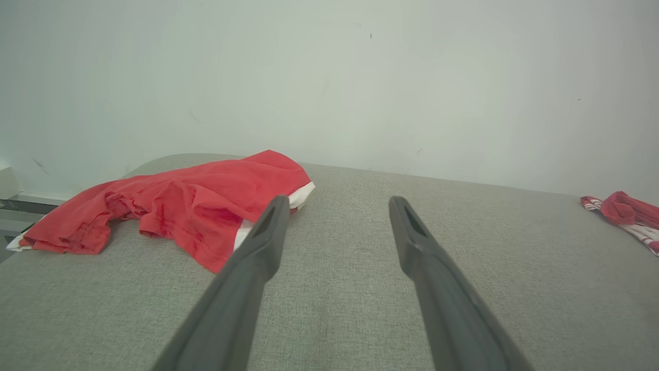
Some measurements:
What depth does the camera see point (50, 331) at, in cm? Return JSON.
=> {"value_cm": 18.0}
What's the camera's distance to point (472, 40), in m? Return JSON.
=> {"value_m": 0.553}
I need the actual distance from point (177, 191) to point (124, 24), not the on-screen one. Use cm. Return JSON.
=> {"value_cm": 52.2}
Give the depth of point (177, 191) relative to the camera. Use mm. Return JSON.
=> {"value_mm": 267}
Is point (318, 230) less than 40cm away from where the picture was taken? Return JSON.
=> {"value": true}
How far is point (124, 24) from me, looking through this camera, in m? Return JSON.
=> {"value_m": 0.529}
